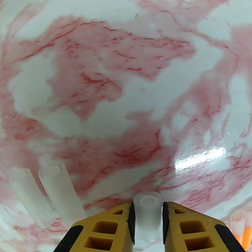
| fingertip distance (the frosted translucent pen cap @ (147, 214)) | 0.3 in. |
